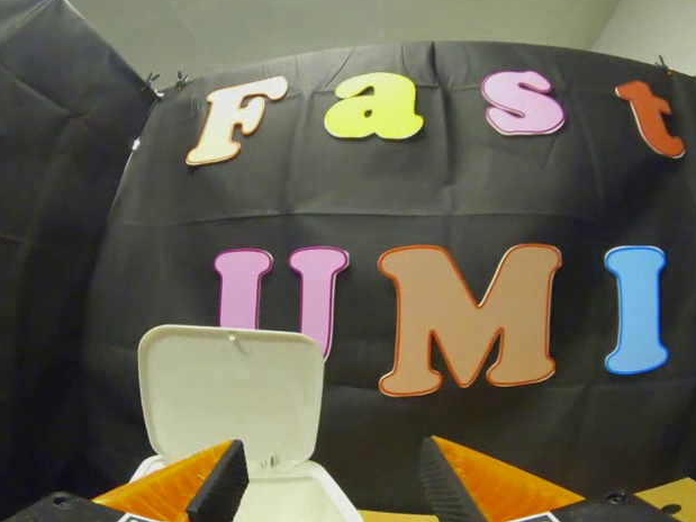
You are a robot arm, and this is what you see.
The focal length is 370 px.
Give the depth of the point at 282,473 relative to the camera. Reply in plain English.
Looking through the camera, the point at 282,473 is about 324 mm away.
How far does the point at 267,38 lie from the point of view of this shot? Reply in plain English.
From the look of it, the point at 267,38 is 1697 mm from the camera.
What depth does the camera see the point at 210,383 at? Reply in plain English.
From the lens, the point at 210,383 is about 309 mm away.
